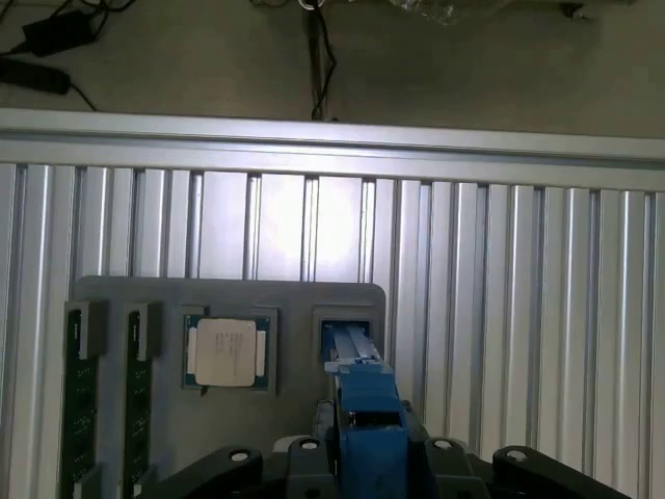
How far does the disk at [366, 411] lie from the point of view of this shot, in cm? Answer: 11.2cm
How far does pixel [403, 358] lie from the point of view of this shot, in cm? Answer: 27.8cm
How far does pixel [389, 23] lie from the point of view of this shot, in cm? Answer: 113.2cm
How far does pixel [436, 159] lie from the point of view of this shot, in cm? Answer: 28.5cm
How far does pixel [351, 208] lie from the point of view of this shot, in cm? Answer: 28.1cm
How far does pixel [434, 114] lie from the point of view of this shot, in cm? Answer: 112.0cm
